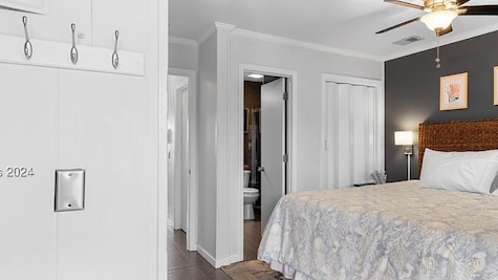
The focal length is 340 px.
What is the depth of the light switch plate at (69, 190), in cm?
88.8
